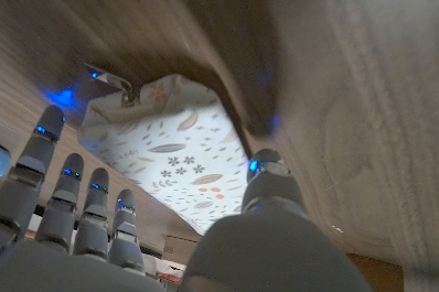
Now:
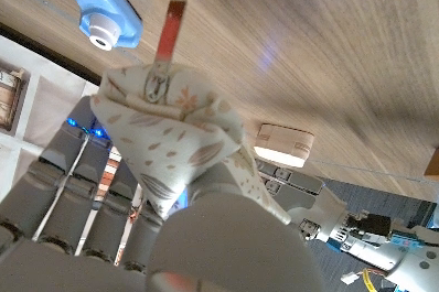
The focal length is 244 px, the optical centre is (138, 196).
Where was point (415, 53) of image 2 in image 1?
hidden
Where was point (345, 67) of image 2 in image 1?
hidden
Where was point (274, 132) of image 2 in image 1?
[175, 244]
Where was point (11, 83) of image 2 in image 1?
out of view
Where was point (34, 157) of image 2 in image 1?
out of view
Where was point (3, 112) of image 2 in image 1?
out of view
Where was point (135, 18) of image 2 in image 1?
out of view
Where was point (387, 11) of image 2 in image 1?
hidden
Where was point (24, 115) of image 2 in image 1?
out of view
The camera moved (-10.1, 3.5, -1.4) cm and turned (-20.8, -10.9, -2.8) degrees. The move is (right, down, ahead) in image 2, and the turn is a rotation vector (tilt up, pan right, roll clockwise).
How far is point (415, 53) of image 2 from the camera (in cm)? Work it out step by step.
Match in image 1: hidden, so can't triangulate
Estimated depth: about 20.3 cm
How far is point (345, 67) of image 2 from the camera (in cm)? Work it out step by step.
Match in image 1: hidden, so can't triangulate
Estimated depth: about 25.0 cm
